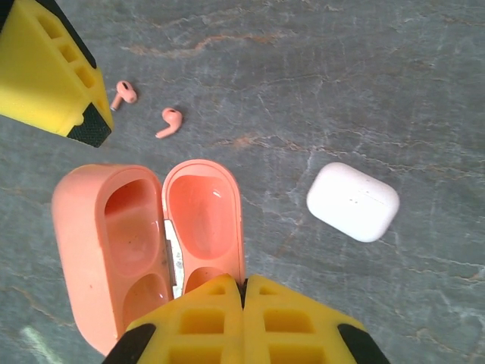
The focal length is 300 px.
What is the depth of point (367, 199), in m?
0.204
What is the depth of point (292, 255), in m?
0.232
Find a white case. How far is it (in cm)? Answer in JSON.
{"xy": [353, 201], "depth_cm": 20.7}
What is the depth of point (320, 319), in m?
0.065
